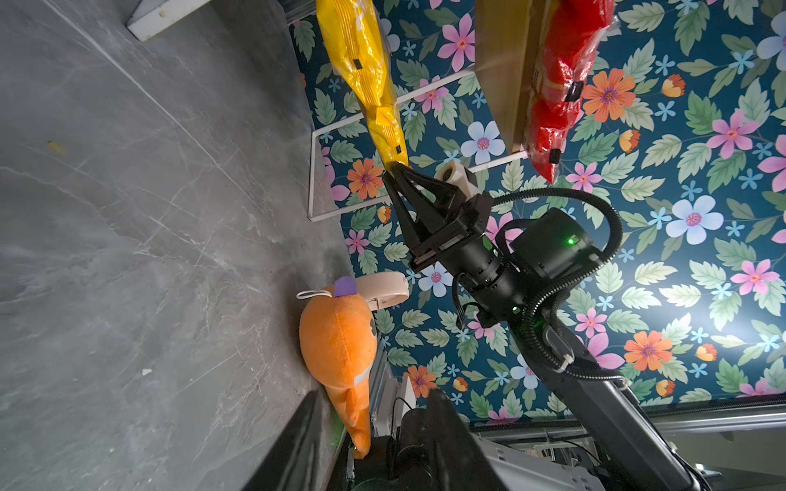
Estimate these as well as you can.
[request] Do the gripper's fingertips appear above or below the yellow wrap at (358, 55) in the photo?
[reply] below
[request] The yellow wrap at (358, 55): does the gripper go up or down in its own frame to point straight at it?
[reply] up
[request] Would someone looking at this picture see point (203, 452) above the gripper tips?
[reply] no
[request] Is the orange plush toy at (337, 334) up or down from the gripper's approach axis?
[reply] down
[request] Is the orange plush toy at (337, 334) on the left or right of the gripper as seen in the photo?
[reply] left
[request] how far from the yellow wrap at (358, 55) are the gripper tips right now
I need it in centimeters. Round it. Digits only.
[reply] 23
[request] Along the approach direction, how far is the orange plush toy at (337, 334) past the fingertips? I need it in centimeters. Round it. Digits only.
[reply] 17
